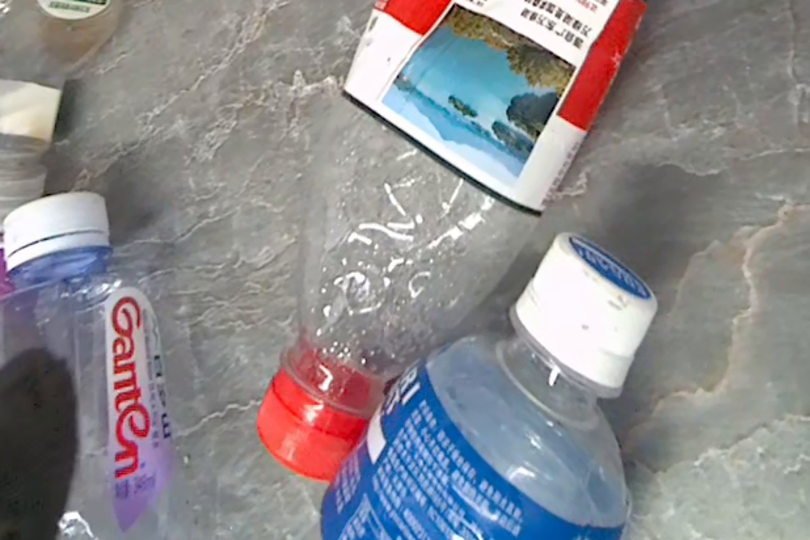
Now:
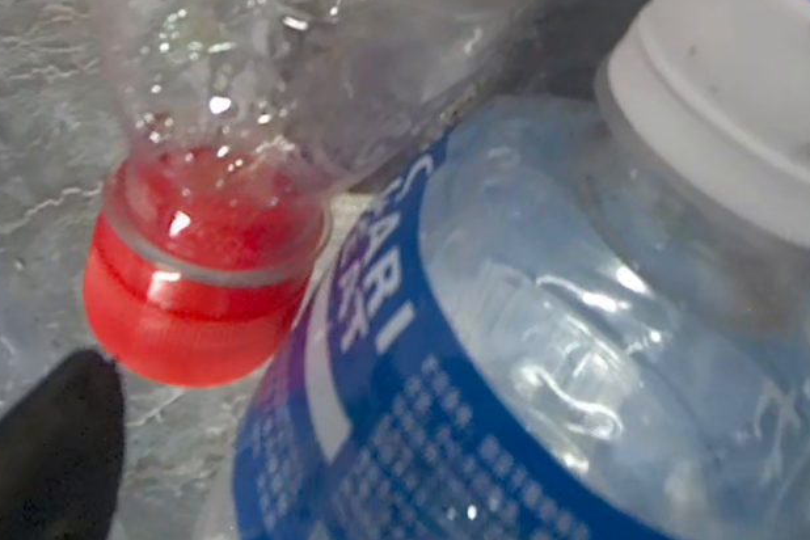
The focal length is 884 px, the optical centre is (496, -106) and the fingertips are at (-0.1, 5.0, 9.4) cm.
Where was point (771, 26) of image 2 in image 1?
[571, 275]
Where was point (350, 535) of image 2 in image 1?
[379, 496]
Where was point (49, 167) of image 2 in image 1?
[222, 389]
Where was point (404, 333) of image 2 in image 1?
[414, 395]
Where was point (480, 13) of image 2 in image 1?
[472, 286]
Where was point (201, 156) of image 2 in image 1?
[334, 352]
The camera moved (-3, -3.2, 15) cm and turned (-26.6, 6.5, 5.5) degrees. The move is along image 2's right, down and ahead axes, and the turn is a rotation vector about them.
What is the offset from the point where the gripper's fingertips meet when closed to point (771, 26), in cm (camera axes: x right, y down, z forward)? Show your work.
Same point in image 1: (571, 275)
Lens distortion: small
Without the rotation = (571, 275) rotated by (26.6, -6.5, -5.5) degrees = (481, -161)
Disparity in x = 481 − 771 = -290 px
Pixels from centre = 481 − 496 = -15 px
Depth = (focal length × move right − pixels from centre × move ahead) / disparity = (884 × (-3) − (-15) × 15) / (-290) = (-2652 − (-225)) / (-290) = -2427 / (-290) = 8.4 cm
Right of the camera = (x − centre x) × depth / focal length = (771 − 496) × 8.4 / 884 = 2.6 cm
Down from the camera = (y − centre y) × depth / focal length = (26 − (-106)) × 8.4 / 884 = 1.3 cm
From the fingertips = (right, down, depth) − fingertips = (2.6, 1.3, 8.4) − (-0.1, 5.0, 9.4) = (2.7, -3.7, -1.0) cm
Between the fingers? no
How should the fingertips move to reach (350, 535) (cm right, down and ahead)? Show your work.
Same point in image 1: (379, 496)
Lens distortion: small
Without the rotation = (379, 496) rotated by (26.6, -6.5, -5.5) degrees = (334, 29)
Disparity in y = 29 − 535 = -506 px
Pixels from centre = 29 − (-106) = 135 px
Depth = (focal length × move down − pixels from centre × move ahead) / disparity = (884 × (-3.2) − 135 × 15) / (-506) = (-2828.8 − 2025) / (-506) = -4853.8 / (-506) = 9.6 cm
Right of the camera ≈ -1.6 cm
Down from the camera ≈ 6.5 cm
From the fingertips = (right, down, depth) − fingertips = (-1.6, 6.5, 9.6) − (-0.1, 5.0, 9.4) = (-1.5, 1.5, 0.2) cm
Between the fingers? maybe
